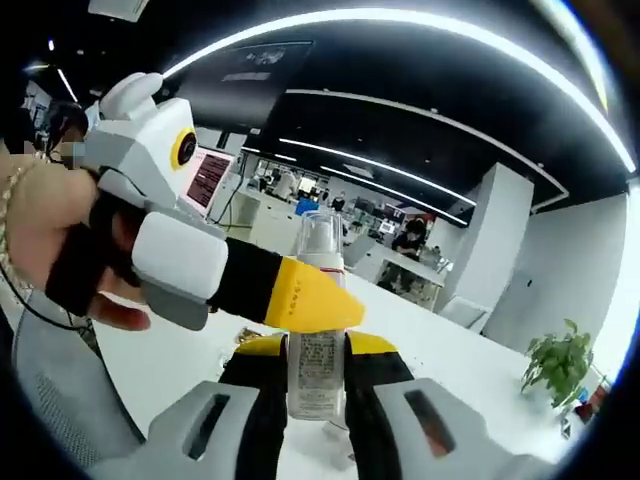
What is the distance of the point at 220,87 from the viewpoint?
52.0 cm

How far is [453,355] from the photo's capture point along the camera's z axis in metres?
0.591

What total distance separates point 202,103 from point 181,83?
310mm

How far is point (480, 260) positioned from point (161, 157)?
10.026 feet

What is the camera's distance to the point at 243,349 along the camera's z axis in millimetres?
84

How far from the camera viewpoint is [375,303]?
883 mm

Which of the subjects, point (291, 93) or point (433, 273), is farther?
point (291, 93)

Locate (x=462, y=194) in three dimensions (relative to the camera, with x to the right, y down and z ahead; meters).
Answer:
(3.505, -1.115, 4.152)

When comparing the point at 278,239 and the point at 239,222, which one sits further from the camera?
the point at 239,222

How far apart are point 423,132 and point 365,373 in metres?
3.705

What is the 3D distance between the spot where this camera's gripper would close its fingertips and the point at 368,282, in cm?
107.8

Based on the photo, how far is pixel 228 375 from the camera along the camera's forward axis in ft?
0.209

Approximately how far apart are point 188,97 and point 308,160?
5.347 m

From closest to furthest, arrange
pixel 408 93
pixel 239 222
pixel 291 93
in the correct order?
pixel 408 93, pixel 291 93, pixel 239 222

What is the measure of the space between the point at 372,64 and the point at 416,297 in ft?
11.522

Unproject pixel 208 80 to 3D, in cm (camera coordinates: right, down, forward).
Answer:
(-40.7, -60.0, 54.2)

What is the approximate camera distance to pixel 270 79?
0.464 m

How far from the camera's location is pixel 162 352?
0.262 meters

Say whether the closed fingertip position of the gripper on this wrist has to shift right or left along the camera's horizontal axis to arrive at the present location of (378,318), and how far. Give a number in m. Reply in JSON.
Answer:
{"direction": "right", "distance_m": 0.222}

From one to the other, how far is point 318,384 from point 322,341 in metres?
0.022

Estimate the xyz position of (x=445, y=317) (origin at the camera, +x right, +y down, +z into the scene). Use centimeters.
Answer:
(79.7, 47.9, 107.9)

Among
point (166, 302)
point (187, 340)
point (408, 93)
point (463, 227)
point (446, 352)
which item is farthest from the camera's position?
point (463, 227)

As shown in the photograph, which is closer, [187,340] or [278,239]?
[187,340]

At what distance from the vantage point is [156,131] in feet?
0.231

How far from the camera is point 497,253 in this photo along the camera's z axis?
6.720 ft

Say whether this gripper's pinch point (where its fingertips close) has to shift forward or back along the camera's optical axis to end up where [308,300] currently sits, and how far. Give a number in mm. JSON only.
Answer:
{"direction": "back", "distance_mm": 48}

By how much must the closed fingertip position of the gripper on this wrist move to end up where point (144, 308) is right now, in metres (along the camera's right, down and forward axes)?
(-0.389, 0.093, 0.201)
